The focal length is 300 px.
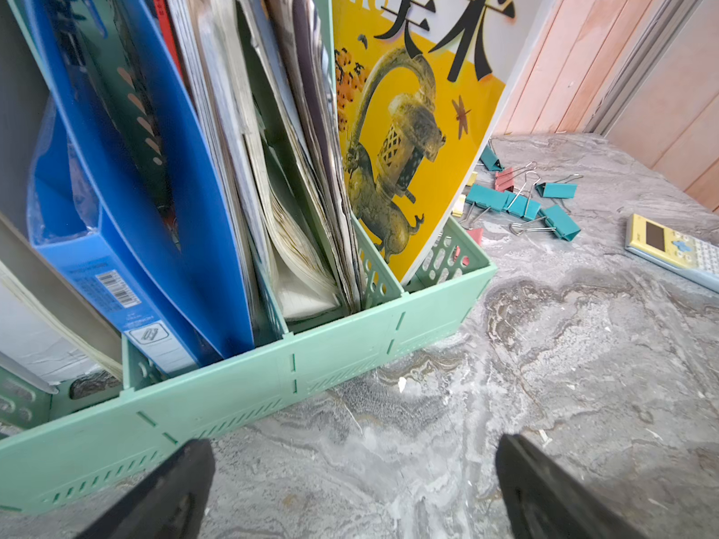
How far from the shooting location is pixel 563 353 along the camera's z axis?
0.29 metres

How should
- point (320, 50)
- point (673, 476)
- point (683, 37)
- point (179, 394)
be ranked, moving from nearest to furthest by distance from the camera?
point (320, 50) < point (179, 394) < point (673, 476) < point (683, 37)

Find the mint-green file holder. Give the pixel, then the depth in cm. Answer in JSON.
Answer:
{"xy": [304, 369], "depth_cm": 19.7}

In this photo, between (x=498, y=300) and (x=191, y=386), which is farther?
(x=498, y=300)

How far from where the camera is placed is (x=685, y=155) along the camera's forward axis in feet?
1.82

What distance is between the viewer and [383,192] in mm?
284

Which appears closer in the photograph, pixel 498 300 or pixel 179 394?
pixel 179 394

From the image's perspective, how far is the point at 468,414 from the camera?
242 mm

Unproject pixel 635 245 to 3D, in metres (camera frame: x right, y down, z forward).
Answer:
(0.354, -0.028, 0.395)

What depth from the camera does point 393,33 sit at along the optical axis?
22.6 cm

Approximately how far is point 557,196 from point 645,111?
1.128ft

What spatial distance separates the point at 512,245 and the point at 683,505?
0.25 meters

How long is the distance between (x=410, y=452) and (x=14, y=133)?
10.89 inches

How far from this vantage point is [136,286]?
0.12 m

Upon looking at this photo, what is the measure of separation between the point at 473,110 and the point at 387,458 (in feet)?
0.75

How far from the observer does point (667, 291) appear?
14.38 inches

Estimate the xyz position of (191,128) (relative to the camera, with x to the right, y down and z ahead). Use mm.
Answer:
(-54, -42, 96)

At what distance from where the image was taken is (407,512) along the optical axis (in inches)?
7.78
